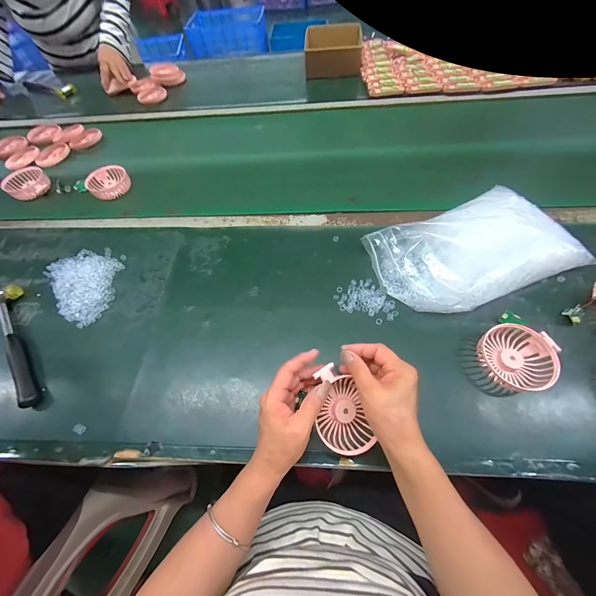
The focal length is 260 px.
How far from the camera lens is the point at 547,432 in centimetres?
33.6

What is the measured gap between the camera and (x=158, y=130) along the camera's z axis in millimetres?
781

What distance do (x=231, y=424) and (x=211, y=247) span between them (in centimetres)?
31.8

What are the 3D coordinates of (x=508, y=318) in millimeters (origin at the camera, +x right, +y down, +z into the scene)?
(316, 30, 396)

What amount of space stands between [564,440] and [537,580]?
0.356m

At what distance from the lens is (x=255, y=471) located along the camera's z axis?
0.283 m

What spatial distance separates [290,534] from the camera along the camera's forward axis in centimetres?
34.0

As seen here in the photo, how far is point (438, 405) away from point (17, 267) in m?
0.806

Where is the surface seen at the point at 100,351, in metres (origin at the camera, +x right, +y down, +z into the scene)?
(-0.315, 0.086, 0.423)

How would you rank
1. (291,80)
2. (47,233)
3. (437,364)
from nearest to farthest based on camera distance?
(437,364)
(47,233)
(291,80)

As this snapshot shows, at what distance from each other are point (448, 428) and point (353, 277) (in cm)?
25.6

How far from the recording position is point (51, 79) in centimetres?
106.7

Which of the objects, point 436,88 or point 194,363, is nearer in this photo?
point 194,363

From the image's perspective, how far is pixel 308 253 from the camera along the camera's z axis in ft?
1.607

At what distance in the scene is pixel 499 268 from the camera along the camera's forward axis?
401 millimetres

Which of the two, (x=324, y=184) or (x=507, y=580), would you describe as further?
(x=324, y=184)

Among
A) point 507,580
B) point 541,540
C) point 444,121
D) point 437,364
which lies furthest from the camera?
point 444,121

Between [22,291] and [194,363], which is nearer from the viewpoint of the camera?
[194,363]

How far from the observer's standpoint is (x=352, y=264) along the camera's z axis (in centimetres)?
47.4

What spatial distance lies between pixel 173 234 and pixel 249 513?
0.476m

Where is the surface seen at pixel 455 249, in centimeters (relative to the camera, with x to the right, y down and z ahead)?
(25.7, -8.0, 43.0)

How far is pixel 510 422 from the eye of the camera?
1.125 feet

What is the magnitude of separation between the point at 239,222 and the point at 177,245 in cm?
13.0
